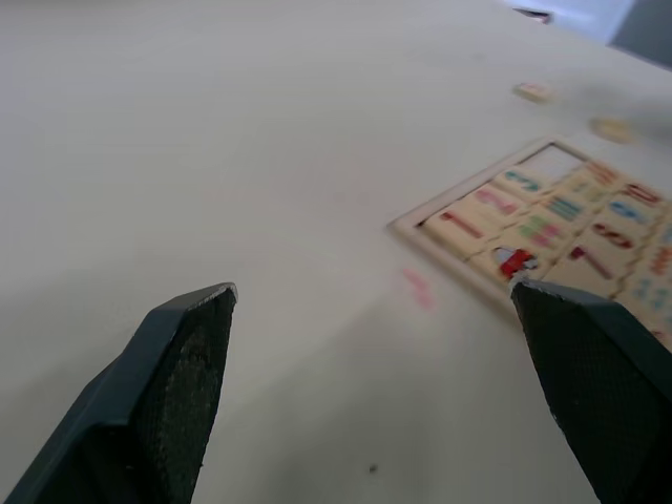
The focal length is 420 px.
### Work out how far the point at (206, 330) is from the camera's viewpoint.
~80 millimetres

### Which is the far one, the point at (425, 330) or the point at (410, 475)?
The point at (425, 330)

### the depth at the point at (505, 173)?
~250 millimetres

